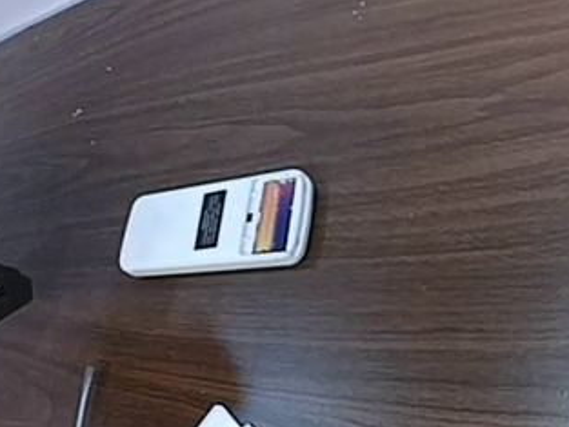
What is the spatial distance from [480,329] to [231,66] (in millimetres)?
274

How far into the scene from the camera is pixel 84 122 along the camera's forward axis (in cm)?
52.6

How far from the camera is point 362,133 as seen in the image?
1.159 feet

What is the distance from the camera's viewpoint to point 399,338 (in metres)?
0.286

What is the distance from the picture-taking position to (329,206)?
1.121 feet

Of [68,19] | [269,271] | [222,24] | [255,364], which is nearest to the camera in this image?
[255,364]

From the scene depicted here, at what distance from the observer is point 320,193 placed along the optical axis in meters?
0.350

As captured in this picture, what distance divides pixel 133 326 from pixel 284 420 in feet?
0.432

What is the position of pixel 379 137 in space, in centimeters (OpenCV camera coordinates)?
(5.3, -4.3, 34.5)

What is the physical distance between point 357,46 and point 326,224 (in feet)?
0.418

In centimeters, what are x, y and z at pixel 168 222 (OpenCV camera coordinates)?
(-7.2, 0.5, 37.9)

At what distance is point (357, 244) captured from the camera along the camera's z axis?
321 millimetres

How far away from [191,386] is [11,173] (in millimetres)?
338

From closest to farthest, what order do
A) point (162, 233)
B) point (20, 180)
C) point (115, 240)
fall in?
1. point (162, 233)
2. point (115, 240)
3. point (20, 180)

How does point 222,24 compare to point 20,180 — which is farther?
point 20,180

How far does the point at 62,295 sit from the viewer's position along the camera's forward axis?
1.434 feet

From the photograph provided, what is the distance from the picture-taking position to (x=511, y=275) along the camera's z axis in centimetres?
26.9

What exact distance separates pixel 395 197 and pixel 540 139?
82mm

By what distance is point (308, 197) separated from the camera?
339 millimetres

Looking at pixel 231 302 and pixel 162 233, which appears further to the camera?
pixel 162 233

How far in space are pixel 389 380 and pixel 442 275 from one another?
0.057 m

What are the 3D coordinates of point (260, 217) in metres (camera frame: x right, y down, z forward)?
(-0.013, 0.002, 0.346)

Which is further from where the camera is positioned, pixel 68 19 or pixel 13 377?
pixel 68 19
